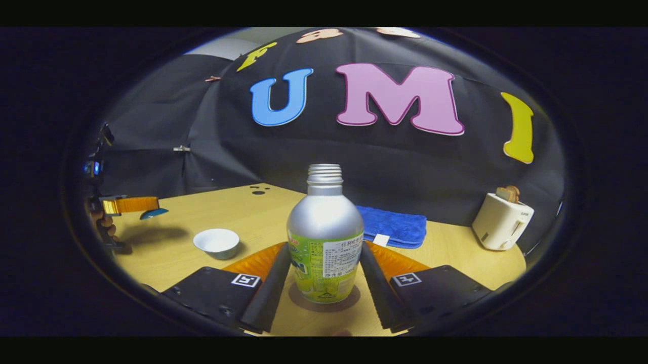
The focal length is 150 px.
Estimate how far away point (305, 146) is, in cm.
50.5
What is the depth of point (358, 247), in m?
0.116
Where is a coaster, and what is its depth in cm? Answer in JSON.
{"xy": [349, 301], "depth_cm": 14.9}
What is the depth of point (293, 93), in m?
0.403
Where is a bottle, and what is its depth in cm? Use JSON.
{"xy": [324, 237], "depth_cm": 10.1}
